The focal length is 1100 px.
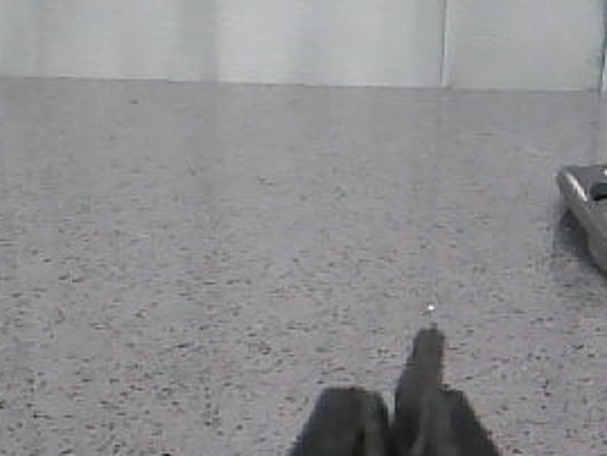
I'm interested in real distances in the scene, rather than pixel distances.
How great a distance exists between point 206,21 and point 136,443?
49.3 cm

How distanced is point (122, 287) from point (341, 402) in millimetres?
331

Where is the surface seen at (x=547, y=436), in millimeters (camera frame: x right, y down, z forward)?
(74, 63, 331)

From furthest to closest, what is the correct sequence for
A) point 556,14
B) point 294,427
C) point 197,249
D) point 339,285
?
point 556,14
point 197,249
point 339,285
point 294,427

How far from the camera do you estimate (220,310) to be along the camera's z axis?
420mm

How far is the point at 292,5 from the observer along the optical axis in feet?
2.528

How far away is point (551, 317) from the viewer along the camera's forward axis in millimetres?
412

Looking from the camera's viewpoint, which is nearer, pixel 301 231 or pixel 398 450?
pixel 398 450

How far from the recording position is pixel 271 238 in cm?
49.3

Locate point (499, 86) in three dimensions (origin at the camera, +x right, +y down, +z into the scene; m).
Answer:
(0.141, -0.101, 0.784)

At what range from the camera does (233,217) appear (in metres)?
0.519

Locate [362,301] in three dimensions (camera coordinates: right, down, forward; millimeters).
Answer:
(23, 28, 426)

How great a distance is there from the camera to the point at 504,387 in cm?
36.0

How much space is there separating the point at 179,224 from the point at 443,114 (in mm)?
264

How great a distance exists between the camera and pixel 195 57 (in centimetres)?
78.8

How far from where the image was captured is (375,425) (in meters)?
0.118

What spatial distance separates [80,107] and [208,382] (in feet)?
1.283

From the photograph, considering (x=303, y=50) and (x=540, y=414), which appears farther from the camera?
(x=303, y=50)

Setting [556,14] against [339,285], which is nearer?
[339,285]

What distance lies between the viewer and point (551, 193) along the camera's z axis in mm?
557

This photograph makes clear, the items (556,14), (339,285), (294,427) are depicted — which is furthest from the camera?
(556,14)

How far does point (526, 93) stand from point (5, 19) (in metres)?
0.364

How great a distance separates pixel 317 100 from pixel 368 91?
0.146 feet
